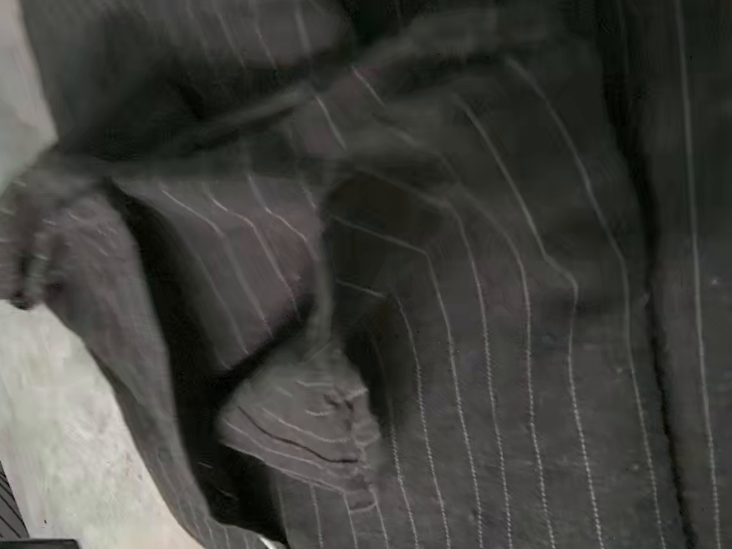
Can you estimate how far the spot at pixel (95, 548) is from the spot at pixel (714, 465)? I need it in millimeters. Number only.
481
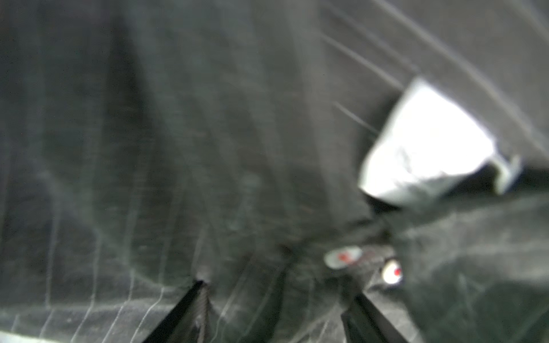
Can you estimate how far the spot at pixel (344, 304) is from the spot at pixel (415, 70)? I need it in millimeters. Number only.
86
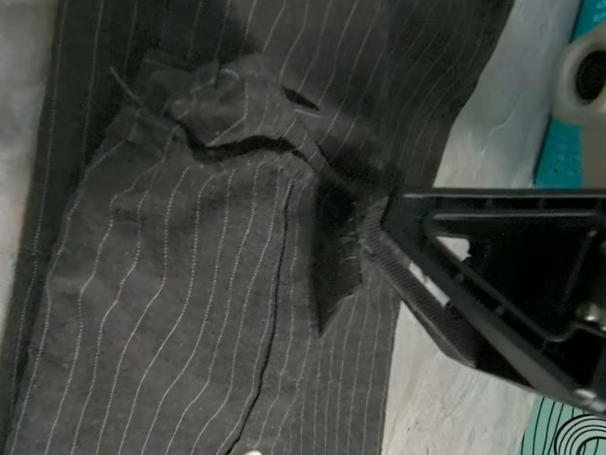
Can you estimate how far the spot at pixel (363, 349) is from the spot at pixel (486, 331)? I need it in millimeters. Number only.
131
